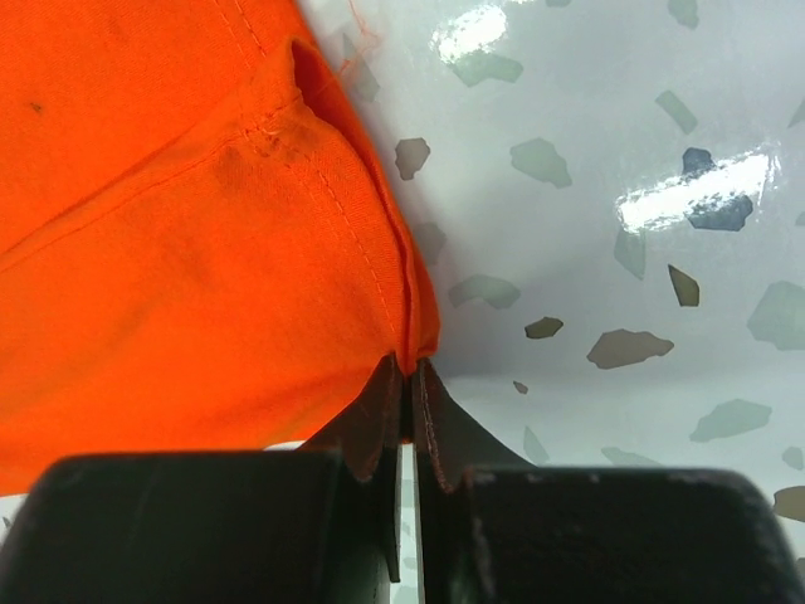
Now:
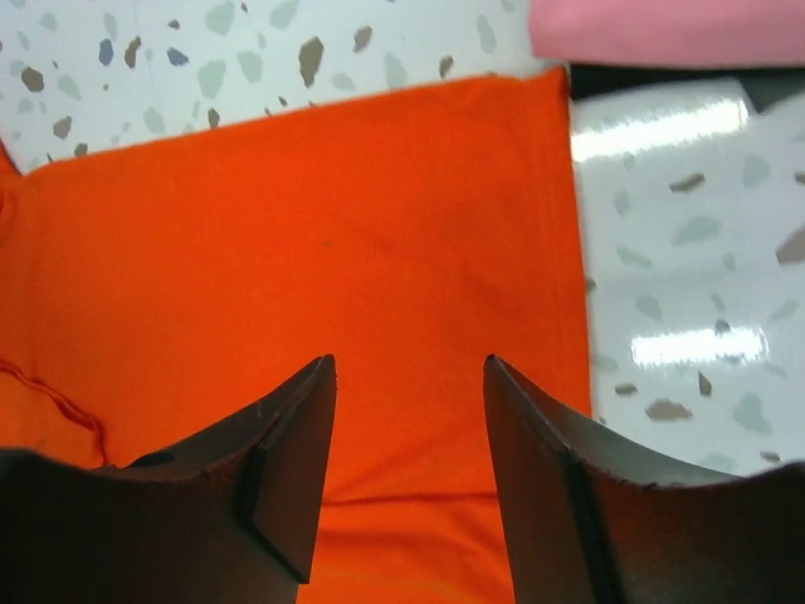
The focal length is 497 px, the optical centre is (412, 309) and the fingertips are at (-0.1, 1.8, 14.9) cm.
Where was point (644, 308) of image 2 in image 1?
[532, 166]
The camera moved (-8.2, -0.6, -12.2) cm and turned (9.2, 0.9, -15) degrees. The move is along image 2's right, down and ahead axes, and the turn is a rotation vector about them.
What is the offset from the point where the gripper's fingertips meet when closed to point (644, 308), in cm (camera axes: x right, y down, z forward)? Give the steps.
In image 1: (532, 166)
Lens distortion: small
Corrected for the turn = (532, 166) rotated by (-9.2, -0.9, 15) degrees = (542, 282)
Parallax in x = 542 - 644 = -102 px
Pixels from centre = 542 - 412 = 130 px
Depth = (focal length × move right - pixels from centre × move ahead) / parallax = (497 × (-8.2) - 130 × (-12.2)) / (-102) = (-4075.4 - (-1586)) / (-102) = -2489.4 / (-102) = 24.4 cm
Right of the camera = (x - centre x) × depth / focal length = (644 - 412) × 24.4 / 497 = 11.4 cm
Down from the camera = (y - centre y) × depth / focal length = (308 - 309) × 24.4 / 497 = 0.0 cm
Offset = (right, down, depth) - fingertips = (11.4, 0.0, 24.4) - (-0.1, 1.8, 14.9) = (11.5, -1.8, 9.5) cm
Between the fingers? no
